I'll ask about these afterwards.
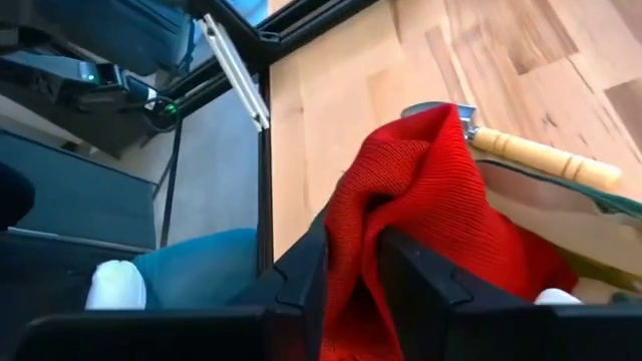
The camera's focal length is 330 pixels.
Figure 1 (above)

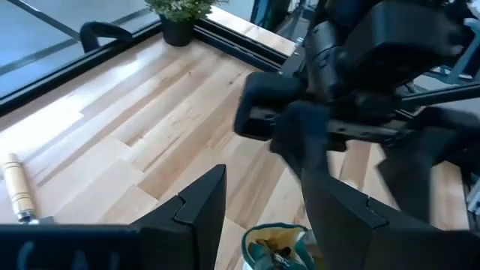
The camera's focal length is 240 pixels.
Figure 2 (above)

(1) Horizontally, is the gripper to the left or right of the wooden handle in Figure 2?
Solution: Right
